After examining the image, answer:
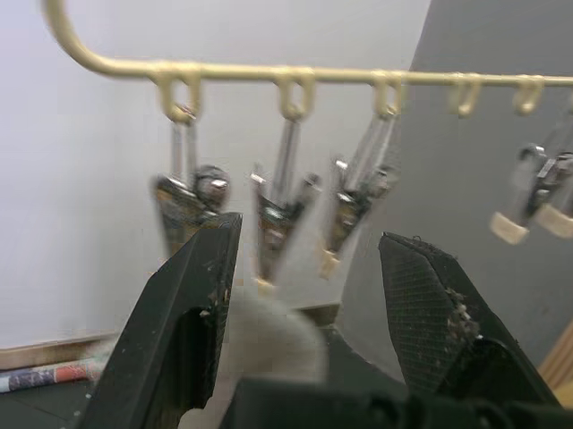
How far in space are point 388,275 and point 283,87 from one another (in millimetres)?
104

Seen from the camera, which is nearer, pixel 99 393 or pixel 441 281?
pixel 99 393

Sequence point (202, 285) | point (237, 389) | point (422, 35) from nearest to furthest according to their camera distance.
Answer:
point (237, 389)
point (202, 285)
point (422, 35)

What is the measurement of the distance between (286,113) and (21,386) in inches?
41.72

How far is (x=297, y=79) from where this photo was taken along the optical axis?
160 mm

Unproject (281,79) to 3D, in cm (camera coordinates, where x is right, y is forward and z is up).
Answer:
(-0.1, 15.9, 6.2)

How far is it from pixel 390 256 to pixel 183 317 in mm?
59

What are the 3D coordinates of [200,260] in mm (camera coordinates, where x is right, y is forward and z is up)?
(-18, 74, -10)

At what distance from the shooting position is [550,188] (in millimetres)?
227

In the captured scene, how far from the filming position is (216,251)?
77mm

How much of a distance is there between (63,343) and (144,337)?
1.03m

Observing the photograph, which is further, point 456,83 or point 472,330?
point 456,83

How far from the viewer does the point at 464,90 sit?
205 mm

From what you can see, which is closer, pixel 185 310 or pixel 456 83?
pixel 185 310

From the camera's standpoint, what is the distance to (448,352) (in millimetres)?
67

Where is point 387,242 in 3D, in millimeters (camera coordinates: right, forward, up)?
(30, 102, -8)

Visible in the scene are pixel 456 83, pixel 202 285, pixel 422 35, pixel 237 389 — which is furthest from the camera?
pixel 422 35

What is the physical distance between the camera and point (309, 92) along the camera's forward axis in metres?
0.17

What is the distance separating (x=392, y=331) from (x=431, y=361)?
0.02m

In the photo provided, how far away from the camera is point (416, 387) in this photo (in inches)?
2.90

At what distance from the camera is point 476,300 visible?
0.228ft

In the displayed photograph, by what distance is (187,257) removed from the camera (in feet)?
0.25

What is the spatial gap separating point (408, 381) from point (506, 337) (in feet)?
0.08
